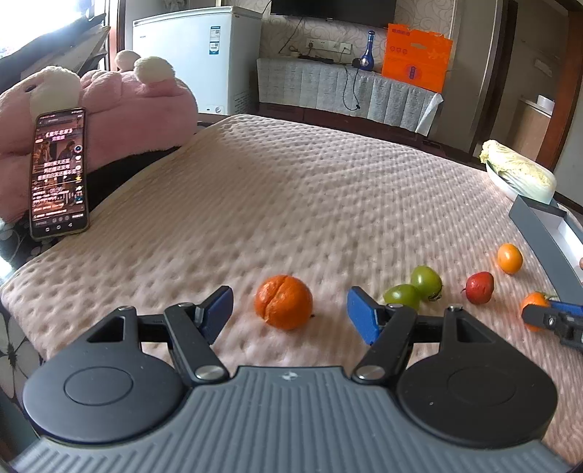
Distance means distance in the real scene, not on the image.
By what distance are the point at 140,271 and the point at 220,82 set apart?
167.2 cm

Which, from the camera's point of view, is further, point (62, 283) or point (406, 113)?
point (406, 113)

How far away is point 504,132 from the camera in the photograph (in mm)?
2568

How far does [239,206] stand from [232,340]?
158 millimetres

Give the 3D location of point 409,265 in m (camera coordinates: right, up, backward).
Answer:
(0.118, -0.037, -0.250)

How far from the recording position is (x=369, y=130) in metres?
1.68

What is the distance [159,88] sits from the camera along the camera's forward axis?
31.3 centimetres

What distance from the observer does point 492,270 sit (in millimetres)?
250

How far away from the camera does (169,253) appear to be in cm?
22.9

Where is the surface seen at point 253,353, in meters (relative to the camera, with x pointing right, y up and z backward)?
(-0.025, -0.084, -0.168)

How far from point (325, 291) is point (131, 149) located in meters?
0.29

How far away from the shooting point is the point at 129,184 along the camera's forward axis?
0.31 meters

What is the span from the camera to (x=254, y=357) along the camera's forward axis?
0.544 feet

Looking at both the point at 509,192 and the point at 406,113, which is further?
the point at 406,113

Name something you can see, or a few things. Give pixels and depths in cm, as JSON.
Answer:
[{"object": "phone", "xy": [60, 173], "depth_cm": 22.7}, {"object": "creased orange", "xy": [284, 307], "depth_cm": 17.3}, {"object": "small orange", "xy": [509, 257], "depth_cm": 23.8}, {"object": "pink plush toy", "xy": [109, 106], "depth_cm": 27.6}, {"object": "white freezer", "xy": [197, 55], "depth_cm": 142.4}, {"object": "red fruit", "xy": [480, 287], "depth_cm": 20.1}]

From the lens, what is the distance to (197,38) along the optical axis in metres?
1.34

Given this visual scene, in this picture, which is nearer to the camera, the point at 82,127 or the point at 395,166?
the point at 82,127

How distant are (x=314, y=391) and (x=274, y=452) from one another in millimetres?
18
